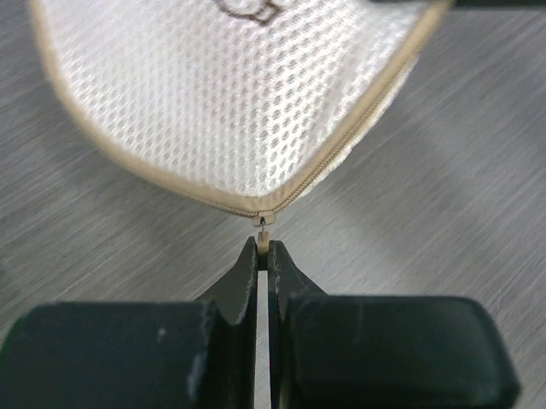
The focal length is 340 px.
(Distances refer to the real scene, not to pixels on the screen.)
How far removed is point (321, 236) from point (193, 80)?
0.154m

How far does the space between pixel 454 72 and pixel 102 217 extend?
305 mm

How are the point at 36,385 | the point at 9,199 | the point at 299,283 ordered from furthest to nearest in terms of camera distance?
the point at 9,199 > the point at 299,283 > the point at 36,385

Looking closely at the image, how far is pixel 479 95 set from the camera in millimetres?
291

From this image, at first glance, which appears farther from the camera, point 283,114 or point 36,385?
point 283,114

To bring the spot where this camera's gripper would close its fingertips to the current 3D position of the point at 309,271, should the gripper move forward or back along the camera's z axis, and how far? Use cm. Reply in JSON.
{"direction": "forward", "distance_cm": 9.4}

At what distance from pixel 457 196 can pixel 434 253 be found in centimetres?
5.3

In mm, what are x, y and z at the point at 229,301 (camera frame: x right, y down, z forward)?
(-11, 23, 81)

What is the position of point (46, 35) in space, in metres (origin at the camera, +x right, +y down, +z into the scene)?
(-0.094, -0.071, 0.137)

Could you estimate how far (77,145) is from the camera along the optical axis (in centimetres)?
22.4

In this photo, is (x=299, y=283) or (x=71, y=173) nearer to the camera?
(x=299, y=283)

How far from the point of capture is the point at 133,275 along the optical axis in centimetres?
22.0

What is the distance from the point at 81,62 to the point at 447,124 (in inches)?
10.57

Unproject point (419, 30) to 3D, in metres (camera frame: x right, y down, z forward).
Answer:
(0.048, -0.059, 0.110)

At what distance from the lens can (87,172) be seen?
223mm

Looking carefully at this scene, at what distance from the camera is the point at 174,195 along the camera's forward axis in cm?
23.2

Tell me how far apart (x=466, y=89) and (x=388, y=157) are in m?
0.101

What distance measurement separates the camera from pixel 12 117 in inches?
8.58

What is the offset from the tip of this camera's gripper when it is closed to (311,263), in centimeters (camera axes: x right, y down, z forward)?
(3.1, 2.4, 9.5)

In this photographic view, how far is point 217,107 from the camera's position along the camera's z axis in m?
0.125

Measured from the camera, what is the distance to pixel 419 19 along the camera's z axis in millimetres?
110

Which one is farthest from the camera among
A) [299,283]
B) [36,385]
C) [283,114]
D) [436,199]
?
[436,199]

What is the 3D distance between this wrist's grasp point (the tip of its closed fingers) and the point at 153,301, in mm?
114

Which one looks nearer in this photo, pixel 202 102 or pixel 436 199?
pixel 202 102

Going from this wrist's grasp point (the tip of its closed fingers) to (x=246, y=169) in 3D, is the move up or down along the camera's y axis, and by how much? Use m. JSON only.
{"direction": "up", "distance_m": 0.032}

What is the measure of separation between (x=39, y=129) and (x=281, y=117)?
0.189 m

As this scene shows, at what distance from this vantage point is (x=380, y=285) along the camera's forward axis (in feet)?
0.827
